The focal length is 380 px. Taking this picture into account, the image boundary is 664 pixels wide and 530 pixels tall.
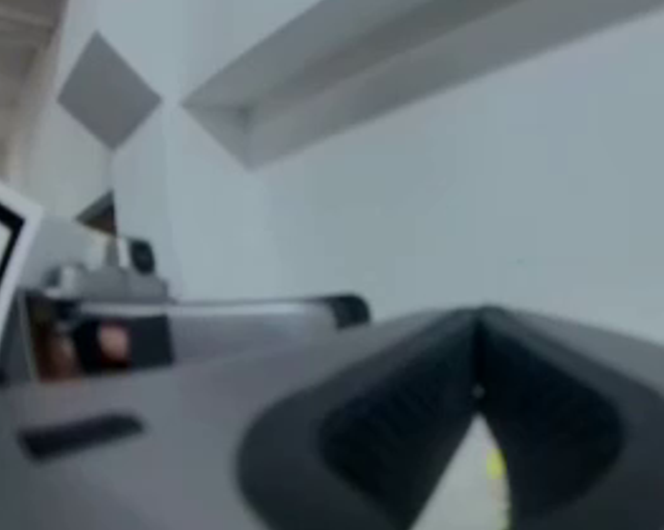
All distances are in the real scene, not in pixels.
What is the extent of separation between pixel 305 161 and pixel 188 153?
0.857 ft

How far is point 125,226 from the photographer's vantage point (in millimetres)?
1042

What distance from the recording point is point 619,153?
38.5 centimetres

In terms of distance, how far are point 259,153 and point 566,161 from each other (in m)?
0.678

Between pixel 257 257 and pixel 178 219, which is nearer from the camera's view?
pixel 178 219

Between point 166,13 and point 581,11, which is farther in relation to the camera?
point 166,13

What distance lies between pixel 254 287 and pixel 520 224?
59.7cm

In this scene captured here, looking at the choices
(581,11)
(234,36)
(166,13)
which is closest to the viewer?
(581,11)

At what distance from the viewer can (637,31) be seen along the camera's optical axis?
320mm

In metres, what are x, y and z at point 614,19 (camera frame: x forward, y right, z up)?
(0.335, 0.363, 0.311)

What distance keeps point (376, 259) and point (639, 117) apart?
0.498 m

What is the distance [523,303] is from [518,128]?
0.263m

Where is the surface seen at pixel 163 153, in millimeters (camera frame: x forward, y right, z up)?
(810, -362, 209)

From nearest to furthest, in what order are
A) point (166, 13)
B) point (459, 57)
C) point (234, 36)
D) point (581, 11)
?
point (581, 11) → point (459, 57) → point (234, 36) → point (166, 13)

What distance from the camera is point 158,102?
2.675 feet

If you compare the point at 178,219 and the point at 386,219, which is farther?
the point at 178,219

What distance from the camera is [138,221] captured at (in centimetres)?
96.3

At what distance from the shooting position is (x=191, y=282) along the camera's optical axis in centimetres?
82.6

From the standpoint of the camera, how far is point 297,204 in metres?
0.831

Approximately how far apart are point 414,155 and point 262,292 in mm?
481

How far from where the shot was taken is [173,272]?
83.9cm

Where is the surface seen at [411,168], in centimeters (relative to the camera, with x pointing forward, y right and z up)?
(61.6, 12.7, 15.5)

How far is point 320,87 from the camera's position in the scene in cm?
72.7
